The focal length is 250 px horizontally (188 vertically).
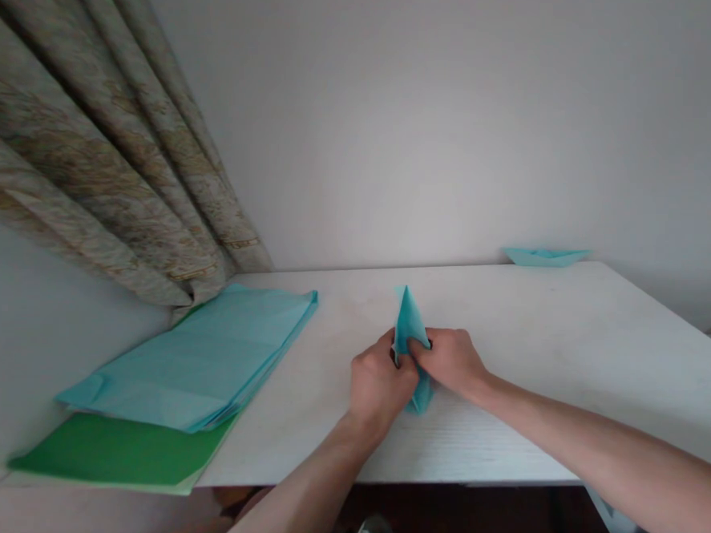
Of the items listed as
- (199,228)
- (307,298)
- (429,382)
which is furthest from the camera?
(307,298)

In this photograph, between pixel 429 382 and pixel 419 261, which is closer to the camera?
pixel 429 382

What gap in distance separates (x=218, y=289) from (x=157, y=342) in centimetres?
13.6

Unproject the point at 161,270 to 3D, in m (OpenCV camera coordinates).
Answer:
(-0.293, 0.006, 0.457)

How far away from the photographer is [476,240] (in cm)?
54.8

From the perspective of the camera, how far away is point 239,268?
27.13 inches

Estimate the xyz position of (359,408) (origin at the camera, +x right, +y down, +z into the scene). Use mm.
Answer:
(8, 196, 272)

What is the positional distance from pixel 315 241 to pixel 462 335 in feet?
1.563

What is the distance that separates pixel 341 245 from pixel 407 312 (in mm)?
357

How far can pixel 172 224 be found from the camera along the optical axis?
400 mm

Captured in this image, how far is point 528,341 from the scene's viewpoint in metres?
0.358

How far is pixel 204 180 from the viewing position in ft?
1.481

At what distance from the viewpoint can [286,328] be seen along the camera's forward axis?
1.540 feet

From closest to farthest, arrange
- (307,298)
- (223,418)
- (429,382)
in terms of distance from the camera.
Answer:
(429,382) → (223,418) → (307,298)

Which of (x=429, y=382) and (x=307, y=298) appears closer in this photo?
(x=429, y=382)

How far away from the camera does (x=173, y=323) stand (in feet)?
1.746

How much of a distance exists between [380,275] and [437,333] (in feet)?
0.973

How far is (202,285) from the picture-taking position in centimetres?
52.4

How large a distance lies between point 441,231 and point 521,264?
0.217 m

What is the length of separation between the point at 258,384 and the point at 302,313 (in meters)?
0.154

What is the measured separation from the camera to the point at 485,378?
0.855ft

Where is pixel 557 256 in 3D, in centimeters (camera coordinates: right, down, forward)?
(47.4, -2.8, 50.3)
